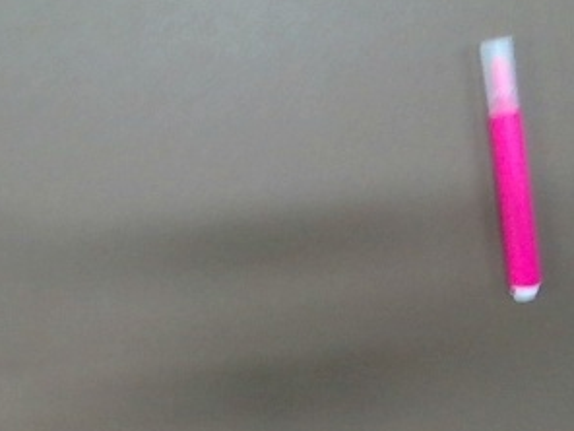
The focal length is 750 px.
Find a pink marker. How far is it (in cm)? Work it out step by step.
Location: (514, 189)
Edges: (496, 40), (527, 300)
Size in pixels = sqrt((527 - 496)^2 + (300 - 40)^2) = 262 px
Actual size ≈ 13.2 cm
Depth = focal length * actual size / size in pixels = 750 * 13.2 / 262 = 37.8 cm
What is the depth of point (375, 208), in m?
0.390
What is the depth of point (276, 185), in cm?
38.8
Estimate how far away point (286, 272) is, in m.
0.401
